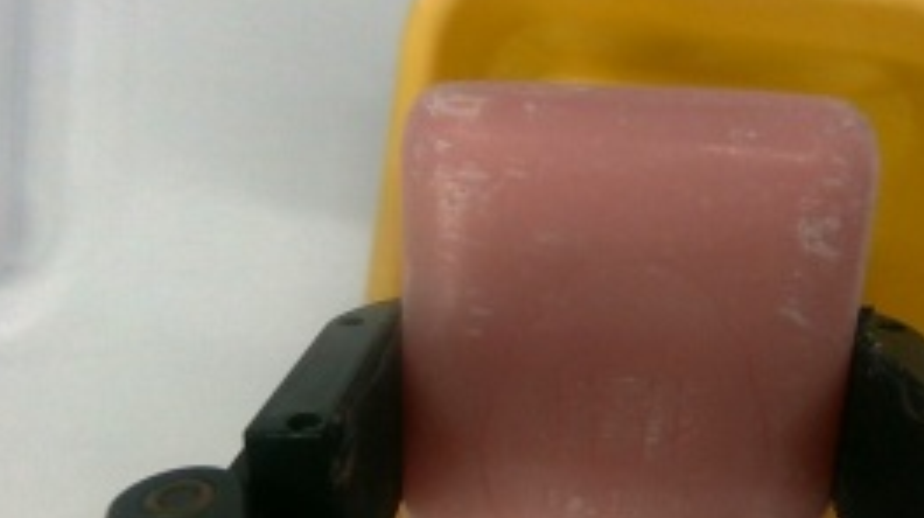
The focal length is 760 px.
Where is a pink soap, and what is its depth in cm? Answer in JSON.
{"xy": [642, 218], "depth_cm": 7.1}
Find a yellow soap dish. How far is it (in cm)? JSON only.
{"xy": [565, 1], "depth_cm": 12.2}
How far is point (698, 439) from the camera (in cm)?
7.6
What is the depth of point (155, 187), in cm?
16.3
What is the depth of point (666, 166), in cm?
7.1
